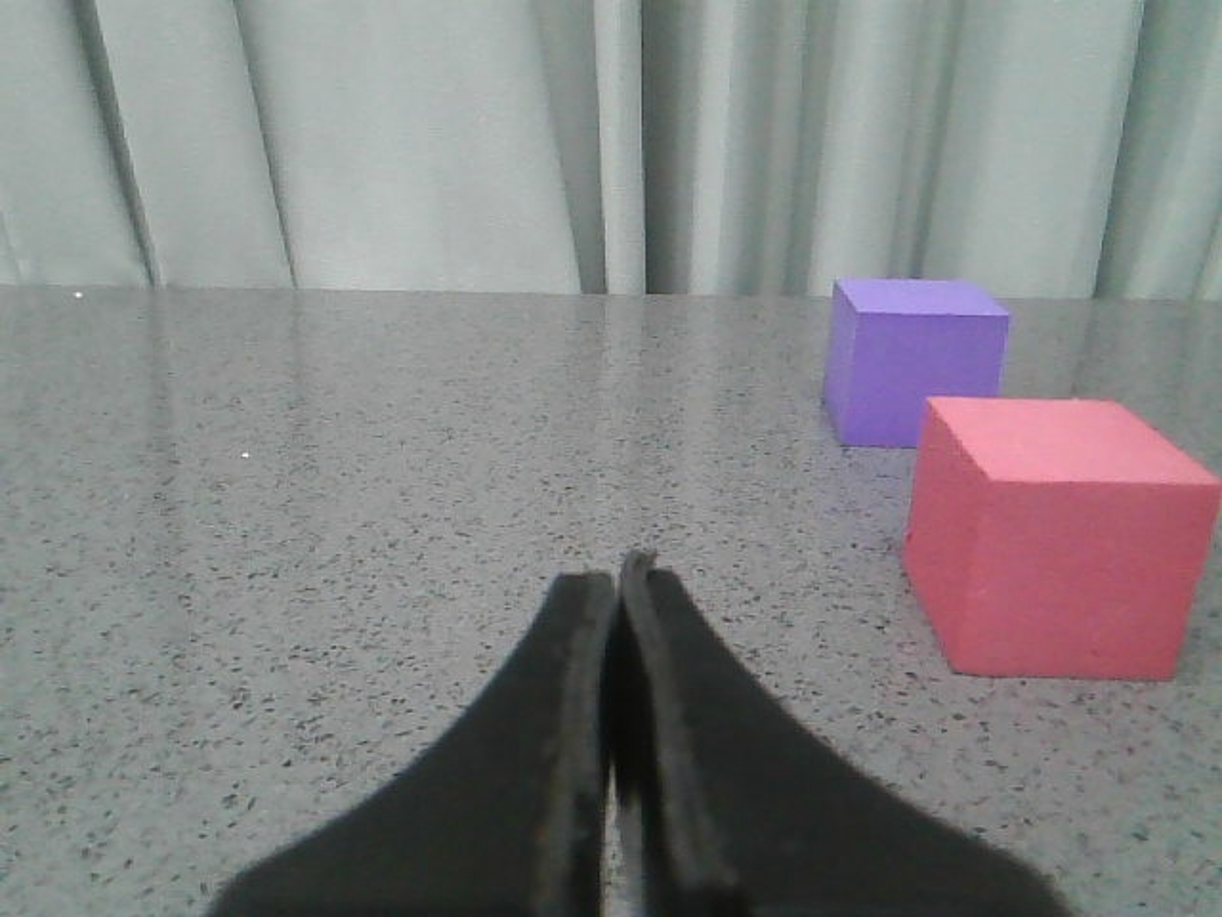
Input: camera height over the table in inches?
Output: 6.3 inches
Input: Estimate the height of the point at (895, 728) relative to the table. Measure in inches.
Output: 0.0 inches
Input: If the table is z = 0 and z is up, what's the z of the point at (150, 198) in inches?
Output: 2.4 inches
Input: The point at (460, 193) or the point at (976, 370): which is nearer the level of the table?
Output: The point at (976, 370)
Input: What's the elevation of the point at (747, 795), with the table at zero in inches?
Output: 4.3 inches
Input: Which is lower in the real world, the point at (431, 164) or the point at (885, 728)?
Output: The point at (885, 728)
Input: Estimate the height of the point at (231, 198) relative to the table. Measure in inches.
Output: 2.4 inches
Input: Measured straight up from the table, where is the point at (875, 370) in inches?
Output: 1.4 inches
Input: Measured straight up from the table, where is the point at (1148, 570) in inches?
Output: 1.4 inches
